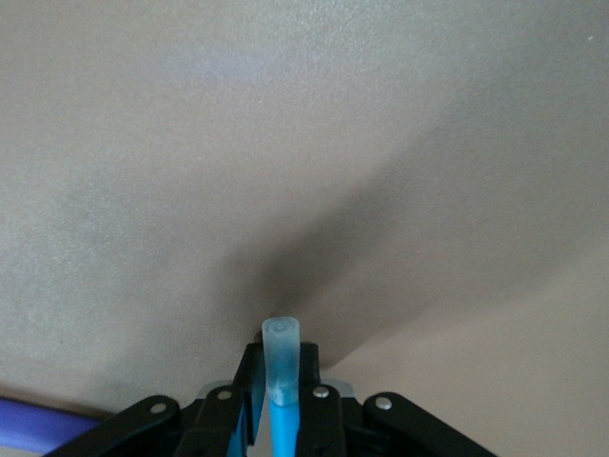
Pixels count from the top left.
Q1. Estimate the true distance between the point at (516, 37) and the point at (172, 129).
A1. 12.9 cm or so.

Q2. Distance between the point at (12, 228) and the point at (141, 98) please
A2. approx 7.2 cm

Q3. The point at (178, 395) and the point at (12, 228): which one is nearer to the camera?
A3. the point at (12, 228)

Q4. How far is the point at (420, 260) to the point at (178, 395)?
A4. Best guess: 12.4 cm.

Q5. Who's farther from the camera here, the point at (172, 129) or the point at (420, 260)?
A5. Probably the point at (420, 260).

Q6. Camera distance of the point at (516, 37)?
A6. Estimated at 13.1 cm.

